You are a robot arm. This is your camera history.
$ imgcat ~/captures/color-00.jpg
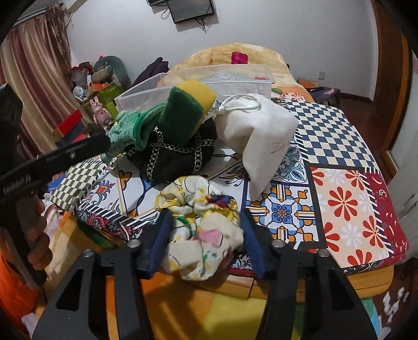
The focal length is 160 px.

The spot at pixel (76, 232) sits 160 mm from the camera.
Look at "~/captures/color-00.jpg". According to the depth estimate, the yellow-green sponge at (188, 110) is 119 mm from the camera.
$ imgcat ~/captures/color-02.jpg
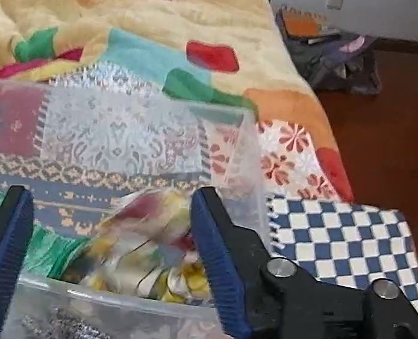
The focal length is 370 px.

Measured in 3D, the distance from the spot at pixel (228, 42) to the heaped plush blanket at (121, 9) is 202 mm.
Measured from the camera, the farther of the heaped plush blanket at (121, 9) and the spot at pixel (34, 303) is the heaped plush blanket at (121, 9).
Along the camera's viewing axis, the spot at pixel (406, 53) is 1882 mm out.
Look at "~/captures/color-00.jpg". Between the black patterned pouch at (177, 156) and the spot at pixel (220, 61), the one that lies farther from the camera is the spot at pixel (220, 61).
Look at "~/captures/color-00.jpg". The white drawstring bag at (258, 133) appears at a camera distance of 111 mm.
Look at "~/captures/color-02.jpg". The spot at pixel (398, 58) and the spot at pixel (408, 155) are 827 mm apart.
